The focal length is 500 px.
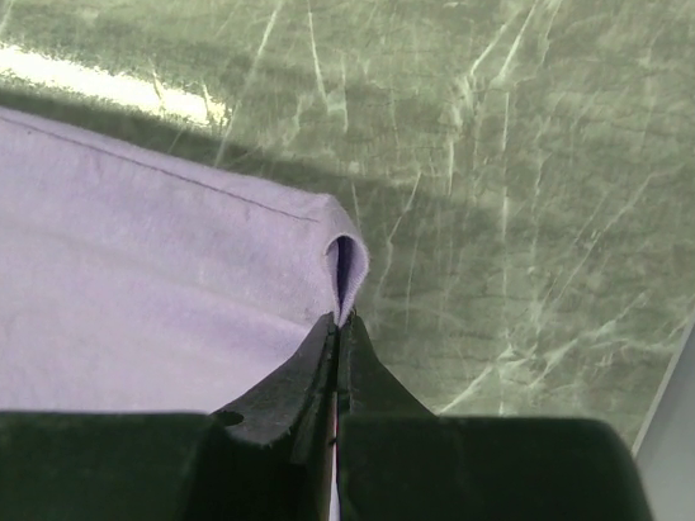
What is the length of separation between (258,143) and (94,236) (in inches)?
3.37

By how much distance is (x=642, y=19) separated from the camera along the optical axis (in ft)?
0.729

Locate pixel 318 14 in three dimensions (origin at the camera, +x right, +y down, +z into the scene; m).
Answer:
(-0.013, -0.112, 0.228)

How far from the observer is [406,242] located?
0.251 meters

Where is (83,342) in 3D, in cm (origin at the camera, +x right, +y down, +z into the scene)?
(-12.6, 3.9, 23.9)

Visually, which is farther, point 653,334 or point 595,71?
point 653,334

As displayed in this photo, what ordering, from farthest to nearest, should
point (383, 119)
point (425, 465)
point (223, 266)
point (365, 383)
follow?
point (383, 119)
point (223, 266)
point (365, 383)
point (425, 465)

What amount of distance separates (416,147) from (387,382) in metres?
0.168

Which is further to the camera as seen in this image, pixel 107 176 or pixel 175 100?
pixel 175 100

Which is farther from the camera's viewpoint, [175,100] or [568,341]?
[568,341]

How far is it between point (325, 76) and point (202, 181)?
0.077 m

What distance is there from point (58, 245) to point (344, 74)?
0.502ft

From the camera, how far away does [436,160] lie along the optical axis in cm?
24.1

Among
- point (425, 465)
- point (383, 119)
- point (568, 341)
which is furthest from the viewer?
point (568, 341)

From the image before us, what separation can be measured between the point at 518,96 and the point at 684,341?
0.513 ft

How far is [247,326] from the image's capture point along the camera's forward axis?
0.723 feet

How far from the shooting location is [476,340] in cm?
26.1

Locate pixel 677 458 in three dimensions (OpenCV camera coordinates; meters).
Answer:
(0.183, 0.109, 0.268)

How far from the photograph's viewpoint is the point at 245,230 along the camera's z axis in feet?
0.687

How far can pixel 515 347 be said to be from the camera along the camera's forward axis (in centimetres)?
26.1

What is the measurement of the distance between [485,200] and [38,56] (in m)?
0.224

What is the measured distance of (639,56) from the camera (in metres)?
0.226

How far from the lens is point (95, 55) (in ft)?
0.773
